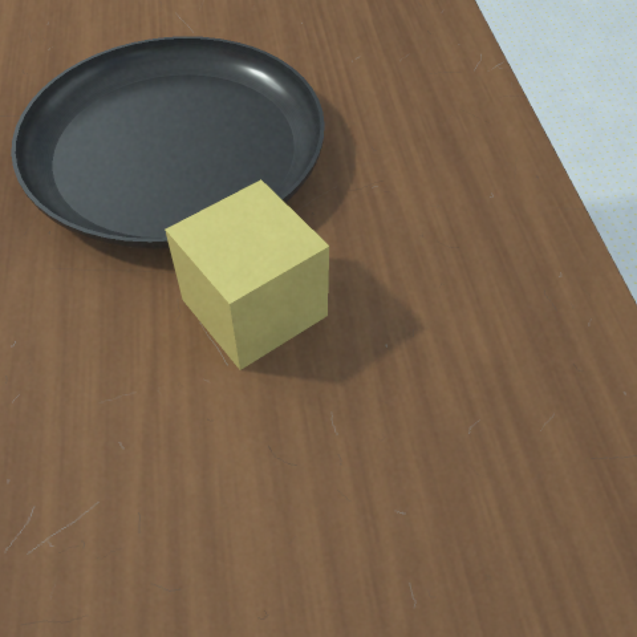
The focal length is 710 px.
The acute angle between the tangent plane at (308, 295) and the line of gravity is 0 degrees.
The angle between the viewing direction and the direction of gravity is 36 degrees.
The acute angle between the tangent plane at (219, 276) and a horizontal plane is 0 degrees.
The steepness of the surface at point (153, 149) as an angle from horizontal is 0 degrees.
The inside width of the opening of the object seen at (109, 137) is 15.7 cm.
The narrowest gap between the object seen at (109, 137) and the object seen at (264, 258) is 0.7 cm.
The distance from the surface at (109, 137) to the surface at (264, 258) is 16.0 cm.
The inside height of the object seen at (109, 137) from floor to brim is 1.5 cm.
